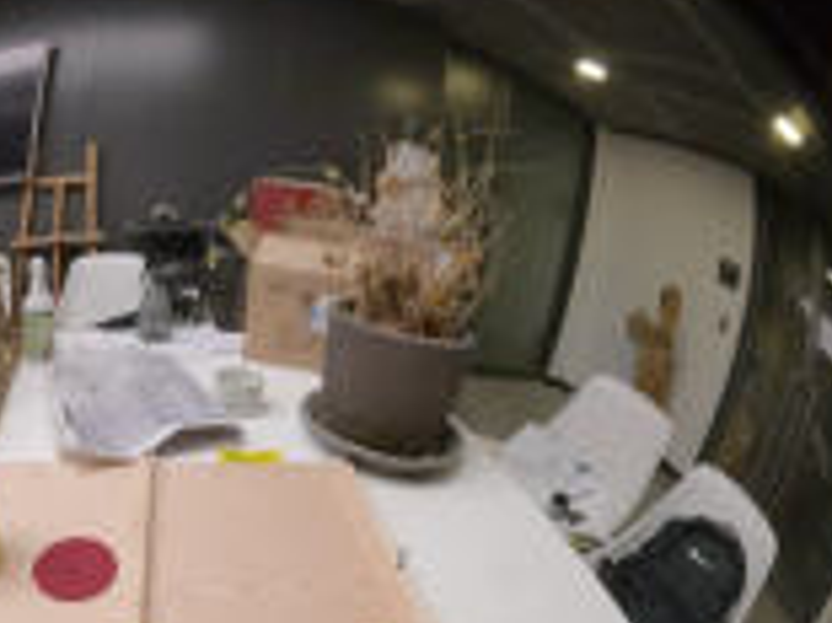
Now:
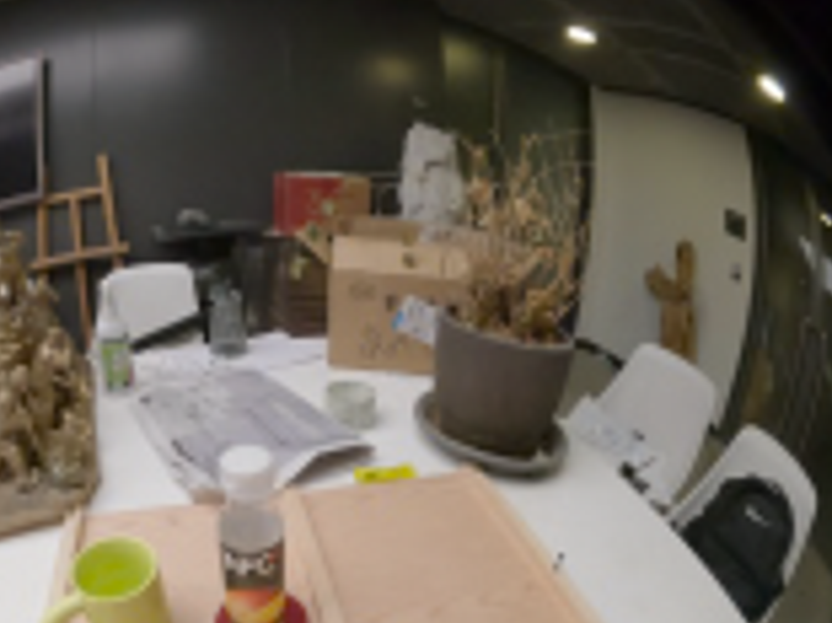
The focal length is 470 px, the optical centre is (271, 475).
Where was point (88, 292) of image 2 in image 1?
[60, 275]
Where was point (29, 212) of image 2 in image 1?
[17, 191]
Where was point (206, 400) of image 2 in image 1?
[110, 376]
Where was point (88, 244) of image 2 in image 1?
[67, 229]
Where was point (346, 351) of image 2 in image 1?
[260, 346]
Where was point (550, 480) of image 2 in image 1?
[435, 483]
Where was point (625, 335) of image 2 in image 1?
[599, 377]
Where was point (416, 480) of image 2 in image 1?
[280, 465]
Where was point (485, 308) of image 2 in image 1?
[378, 302]
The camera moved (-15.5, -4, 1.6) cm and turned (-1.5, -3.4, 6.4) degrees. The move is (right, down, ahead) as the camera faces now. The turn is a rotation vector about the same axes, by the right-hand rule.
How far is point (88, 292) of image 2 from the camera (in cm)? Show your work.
Same point in image 1: (60, 275)
Lens distortion: too large to triangulate
Depth by eye ~ 221.4 cm
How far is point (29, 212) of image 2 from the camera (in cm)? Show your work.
Same point in image 1: (17, 191)
Lens distortion: too large to triangulate
Depth by eye ~ 188.0 cm
